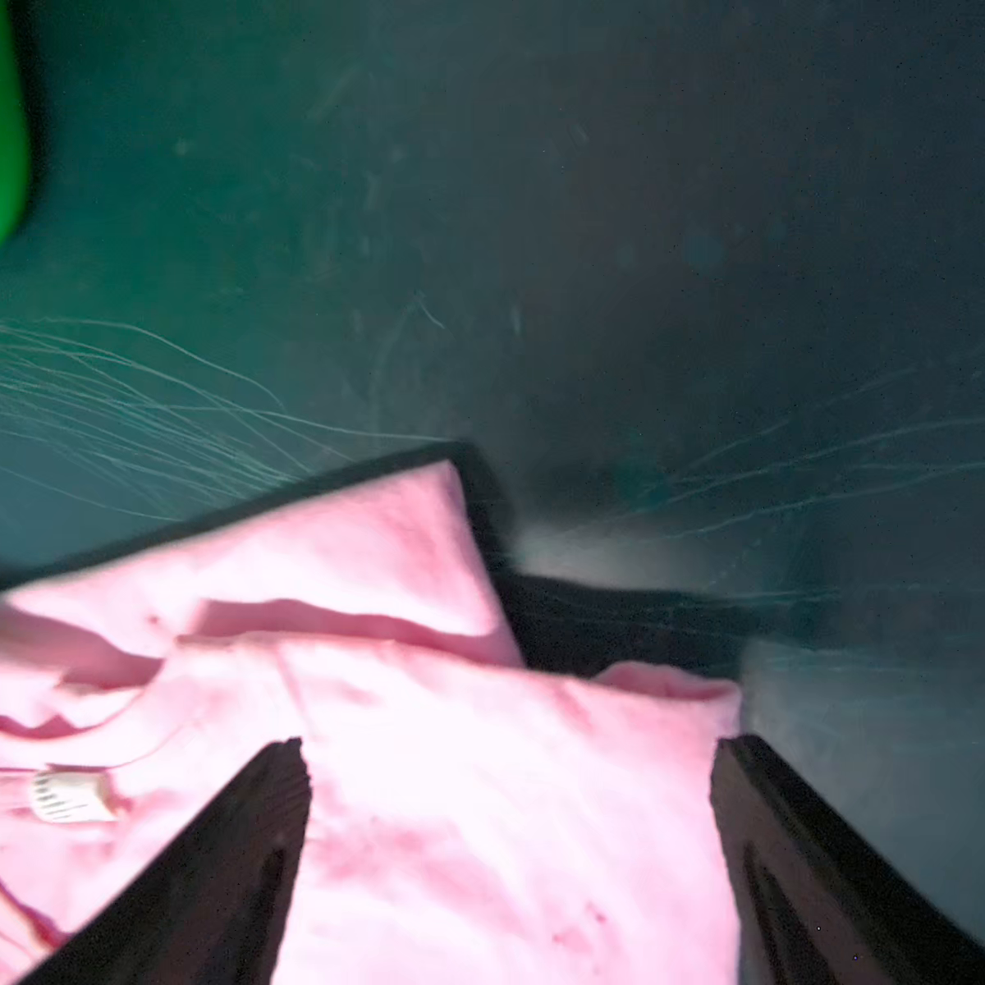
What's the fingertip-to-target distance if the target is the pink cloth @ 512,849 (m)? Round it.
0.05 m
